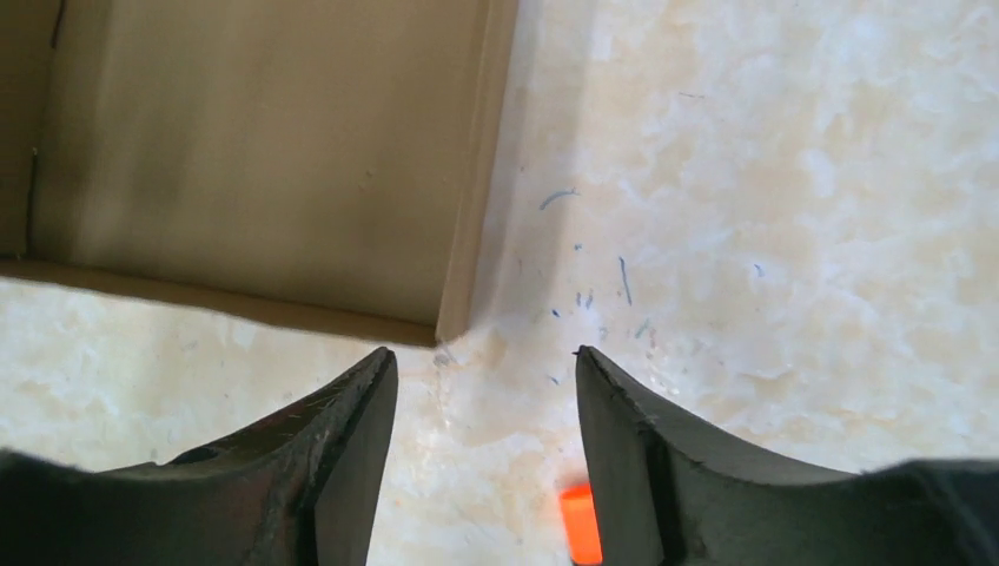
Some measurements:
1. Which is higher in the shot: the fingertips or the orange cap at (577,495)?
the fingertips
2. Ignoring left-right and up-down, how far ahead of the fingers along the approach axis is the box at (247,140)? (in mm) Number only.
159
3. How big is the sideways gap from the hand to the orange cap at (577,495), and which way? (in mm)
right 43
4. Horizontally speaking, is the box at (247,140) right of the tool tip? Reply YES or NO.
NO
